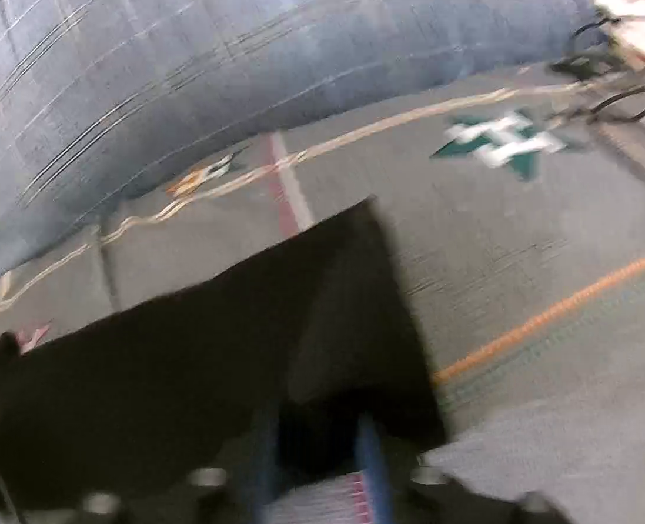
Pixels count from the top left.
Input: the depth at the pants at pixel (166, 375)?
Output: Roughly 5.8 in.
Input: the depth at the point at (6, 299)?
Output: Roughly 13.8 in.
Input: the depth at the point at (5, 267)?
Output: Roughly 15.7 in.
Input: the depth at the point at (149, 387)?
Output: Roughly 5.7 in.
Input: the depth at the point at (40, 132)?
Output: Roughly 13.1 in.
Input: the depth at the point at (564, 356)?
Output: Roughly 4.7 in.
